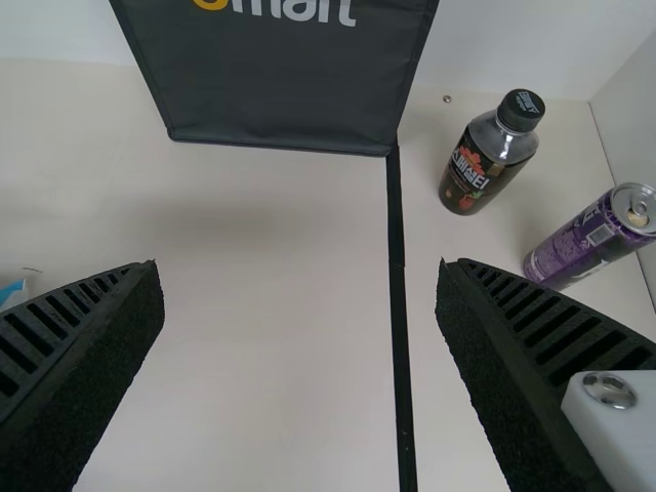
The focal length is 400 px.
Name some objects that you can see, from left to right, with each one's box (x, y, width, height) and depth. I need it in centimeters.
blue plastic wrapper: [0, 279, 29, 33], 41.1 cm
dark plastic bottle: [439, 89, 106, 126], 40.4 cm
purple drink can: [523, 183, 133, 107], 34.7 cm

